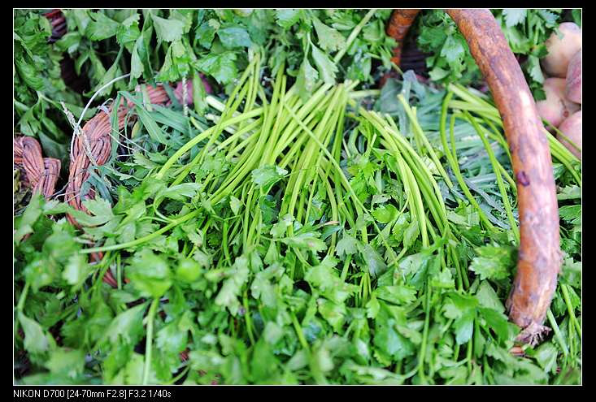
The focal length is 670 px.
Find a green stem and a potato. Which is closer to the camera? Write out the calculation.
Green stem: pixel (150, 339), depth ≈ 54.4 cm
Potato: pixel (562, 49), depth ≈ 85.5 cm
Compare the depths: 54.4 < 85.5
Answer: green stem
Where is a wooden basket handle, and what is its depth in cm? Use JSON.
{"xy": [524, 170], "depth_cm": 55.9}
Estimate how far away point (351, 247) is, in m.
0.628
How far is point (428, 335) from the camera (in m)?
0.573
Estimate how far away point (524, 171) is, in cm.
55.8
